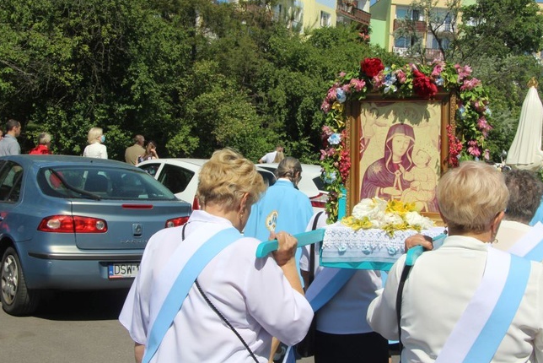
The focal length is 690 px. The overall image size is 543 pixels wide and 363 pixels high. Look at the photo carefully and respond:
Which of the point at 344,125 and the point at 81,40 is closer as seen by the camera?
the point at 344,125

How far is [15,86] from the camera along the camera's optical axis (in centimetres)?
1926

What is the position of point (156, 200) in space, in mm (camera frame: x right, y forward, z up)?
(-1313, 7912, -217)

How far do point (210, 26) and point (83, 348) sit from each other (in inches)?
982

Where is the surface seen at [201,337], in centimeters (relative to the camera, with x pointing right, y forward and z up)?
(-26, 253, -57)

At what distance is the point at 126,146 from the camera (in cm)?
2080

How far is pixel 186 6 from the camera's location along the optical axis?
28.0 metres

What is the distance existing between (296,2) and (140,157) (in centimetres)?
3633

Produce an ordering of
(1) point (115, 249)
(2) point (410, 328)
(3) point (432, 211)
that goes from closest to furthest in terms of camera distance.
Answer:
(2) point (410, 328) → (3) point (432, 211) → (1) point (115, 249)

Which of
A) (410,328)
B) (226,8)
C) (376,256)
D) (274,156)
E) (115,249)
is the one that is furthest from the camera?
(226,8)

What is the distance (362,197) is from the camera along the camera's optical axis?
191 inches

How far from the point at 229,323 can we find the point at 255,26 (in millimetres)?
33943

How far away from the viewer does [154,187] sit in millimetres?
8230

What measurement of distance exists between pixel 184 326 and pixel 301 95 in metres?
30.0

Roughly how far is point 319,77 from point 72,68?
51.5 ft

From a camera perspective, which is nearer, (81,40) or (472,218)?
(472,218)

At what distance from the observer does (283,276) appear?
264 cm

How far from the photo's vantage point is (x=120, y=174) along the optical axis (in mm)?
8042

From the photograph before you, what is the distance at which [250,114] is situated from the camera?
91.1 ft

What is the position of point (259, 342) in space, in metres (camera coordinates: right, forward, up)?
(-0.05, 2.62, -0.61)

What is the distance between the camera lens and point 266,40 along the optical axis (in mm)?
35528

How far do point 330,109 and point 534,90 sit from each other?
20.3 feet
